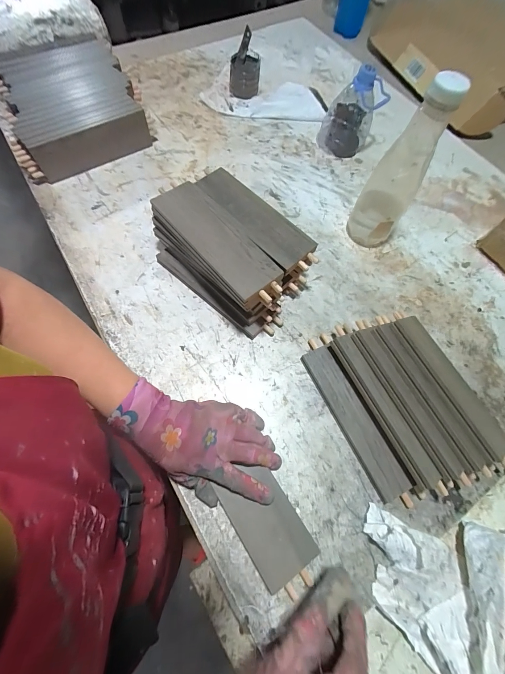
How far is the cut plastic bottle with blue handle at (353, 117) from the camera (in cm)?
55.6
